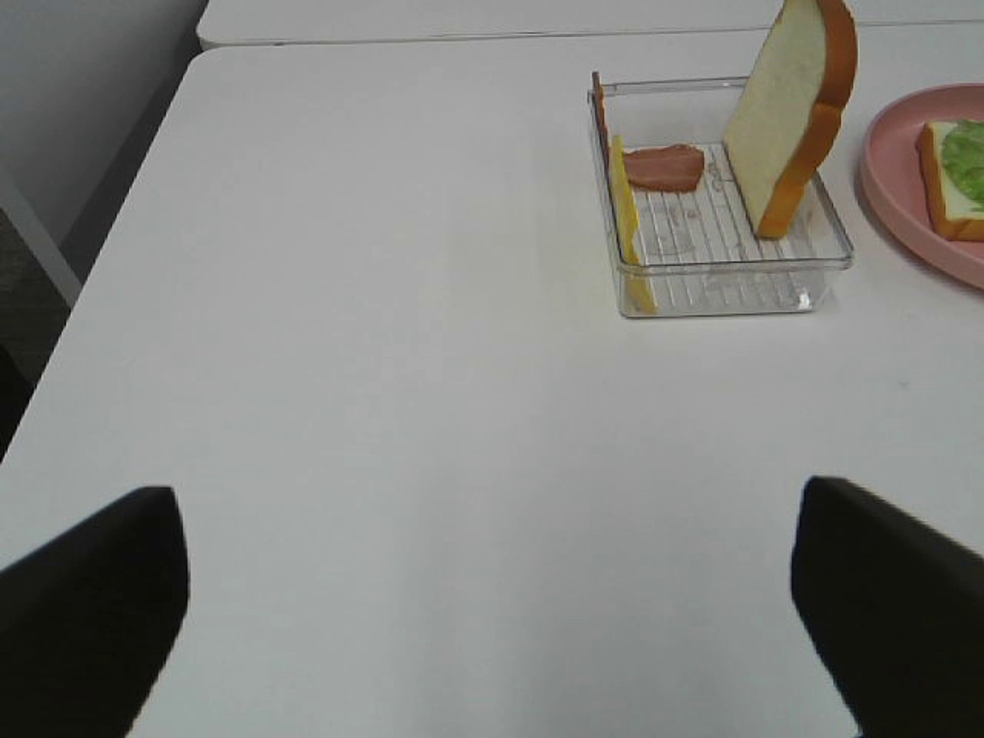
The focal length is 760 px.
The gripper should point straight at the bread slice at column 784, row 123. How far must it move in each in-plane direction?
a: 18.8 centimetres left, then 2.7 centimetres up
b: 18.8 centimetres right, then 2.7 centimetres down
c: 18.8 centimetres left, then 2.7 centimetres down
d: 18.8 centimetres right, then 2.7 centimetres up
d
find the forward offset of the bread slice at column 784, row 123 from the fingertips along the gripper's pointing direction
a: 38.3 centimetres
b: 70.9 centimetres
a
